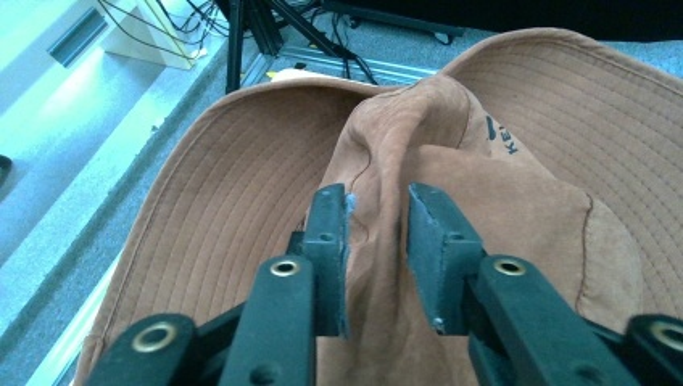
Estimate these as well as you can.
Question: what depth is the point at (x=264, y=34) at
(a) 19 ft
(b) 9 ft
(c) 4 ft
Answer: c

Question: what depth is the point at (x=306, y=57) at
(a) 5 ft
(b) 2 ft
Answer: a

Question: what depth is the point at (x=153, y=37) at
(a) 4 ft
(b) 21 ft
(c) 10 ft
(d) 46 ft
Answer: a

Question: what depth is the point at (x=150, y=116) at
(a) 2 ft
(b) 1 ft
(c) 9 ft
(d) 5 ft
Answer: d

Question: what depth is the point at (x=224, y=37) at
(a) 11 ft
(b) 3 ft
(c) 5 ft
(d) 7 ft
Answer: c

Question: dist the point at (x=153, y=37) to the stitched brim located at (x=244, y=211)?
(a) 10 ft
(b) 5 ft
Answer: b

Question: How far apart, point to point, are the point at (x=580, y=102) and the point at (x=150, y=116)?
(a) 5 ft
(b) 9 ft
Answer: a

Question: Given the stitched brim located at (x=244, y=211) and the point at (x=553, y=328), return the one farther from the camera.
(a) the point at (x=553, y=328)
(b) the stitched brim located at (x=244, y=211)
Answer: b

